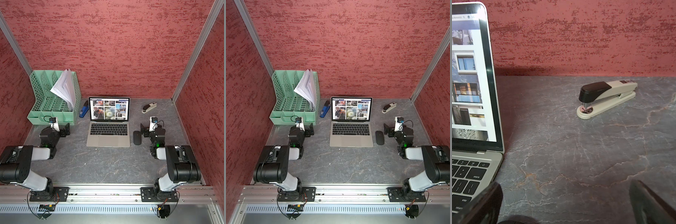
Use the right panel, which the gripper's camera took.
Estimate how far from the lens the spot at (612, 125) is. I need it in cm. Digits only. 27.4
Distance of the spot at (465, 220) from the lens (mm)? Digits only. 65
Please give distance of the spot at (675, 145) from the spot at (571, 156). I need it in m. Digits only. 0.179
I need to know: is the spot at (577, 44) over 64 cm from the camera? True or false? false
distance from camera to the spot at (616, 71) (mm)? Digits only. 431
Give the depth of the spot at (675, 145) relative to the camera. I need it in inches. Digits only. 9.2
